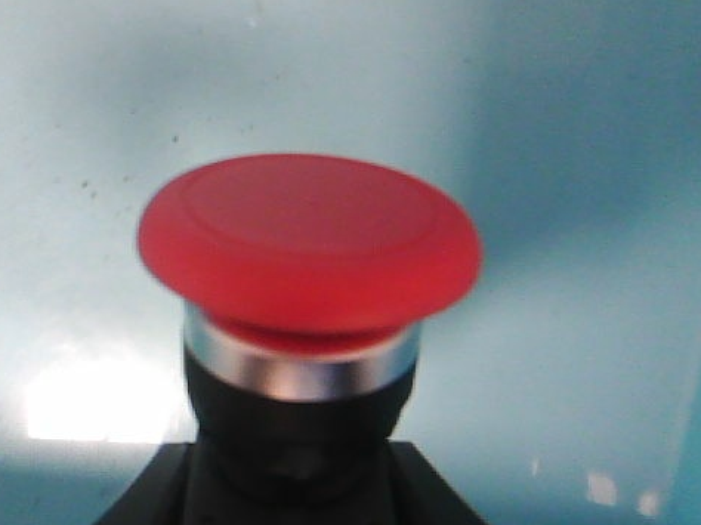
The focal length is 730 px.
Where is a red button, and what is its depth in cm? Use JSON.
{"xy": [309, 247], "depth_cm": 8.0}
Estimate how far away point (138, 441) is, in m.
0.18
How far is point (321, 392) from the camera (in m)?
0.09
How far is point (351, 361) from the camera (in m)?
0.09
